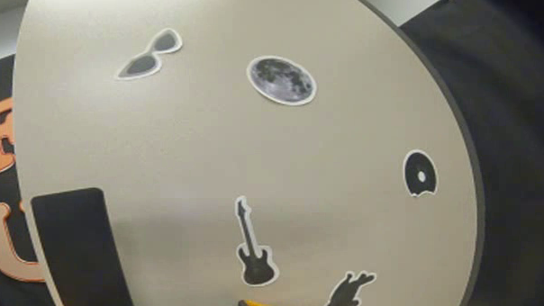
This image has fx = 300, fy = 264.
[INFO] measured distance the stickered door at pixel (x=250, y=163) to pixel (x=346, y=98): 9.2 cm
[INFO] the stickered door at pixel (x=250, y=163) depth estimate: 15.8 cm
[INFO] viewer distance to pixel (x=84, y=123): 12.7 cm
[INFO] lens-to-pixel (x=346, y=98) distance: 19.7 cm
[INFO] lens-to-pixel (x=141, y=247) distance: 12.5 cm
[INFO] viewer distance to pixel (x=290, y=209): 16.1 cm
